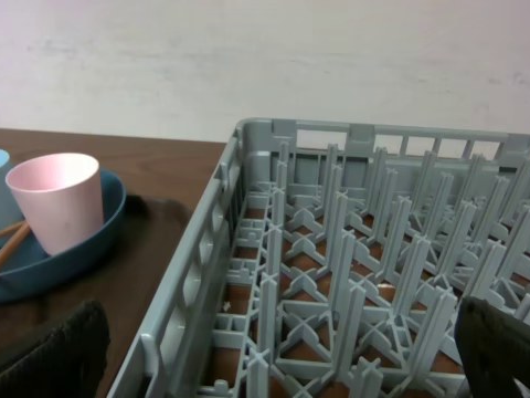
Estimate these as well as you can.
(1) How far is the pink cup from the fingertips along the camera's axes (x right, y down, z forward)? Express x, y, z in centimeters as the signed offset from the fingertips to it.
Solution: (-19.0, -3.4, 19.7)
